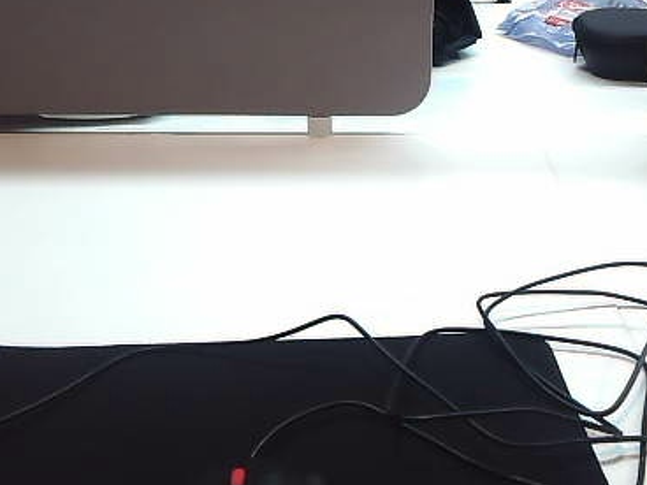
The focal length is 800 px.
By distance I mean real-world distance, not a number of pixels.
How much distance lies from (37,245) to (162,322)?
0.144 metres

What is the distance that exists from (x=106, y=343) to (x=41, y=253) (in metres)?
0.128

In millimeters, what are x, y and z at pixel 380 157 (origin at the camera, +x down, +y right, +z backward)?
(-72, 48, -672)

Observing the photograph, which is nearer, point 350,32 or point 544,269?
point 544,269

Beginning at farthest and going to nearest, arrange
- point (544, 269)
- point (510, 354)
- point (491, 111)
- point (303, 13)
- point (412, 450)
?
1. point (491, 111)
2. point (303, 13)
3. point (544, 269)
4. point (510, 354)
5. point (412, 450)

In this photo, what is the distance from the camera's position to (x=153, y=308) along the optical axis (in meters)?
0.472

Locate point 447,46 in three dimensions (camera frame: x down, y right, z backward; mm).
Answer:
(-233, 147, -934)

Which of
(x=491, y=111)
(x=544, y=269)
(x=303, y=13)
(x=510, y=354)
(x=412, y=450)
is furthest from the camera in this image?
(x=491, y=111)

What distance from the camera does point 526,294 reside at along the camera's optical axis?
1.534 feet

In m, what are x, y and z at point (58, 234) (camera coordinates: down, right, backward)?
(-0.006, -0.181, -0.564)

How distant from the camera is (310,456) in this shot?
351mm

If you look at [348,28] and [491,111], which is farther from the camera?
[491,111]

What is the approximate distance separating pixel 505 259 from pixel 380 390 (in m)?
0.160

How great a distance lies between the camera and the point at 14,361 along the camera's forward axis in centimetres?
42.5

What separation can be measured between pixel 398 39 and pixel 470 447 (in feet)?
1.333

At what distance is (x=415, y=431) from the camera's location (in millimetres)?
361

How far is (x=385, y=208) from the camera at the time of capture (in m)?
0.582

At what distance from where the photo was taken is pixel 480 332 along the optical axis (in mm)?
429

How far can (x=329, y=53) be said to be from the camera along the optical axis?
0.674 m

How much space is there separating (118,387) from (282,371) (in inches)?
3.11

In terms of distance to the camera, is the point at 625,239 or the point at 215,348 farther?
the point at 625,239

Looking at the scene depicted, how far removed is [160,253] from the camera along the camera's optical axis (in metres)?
0.534

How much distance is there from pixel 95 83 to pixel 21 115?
7.7 cm
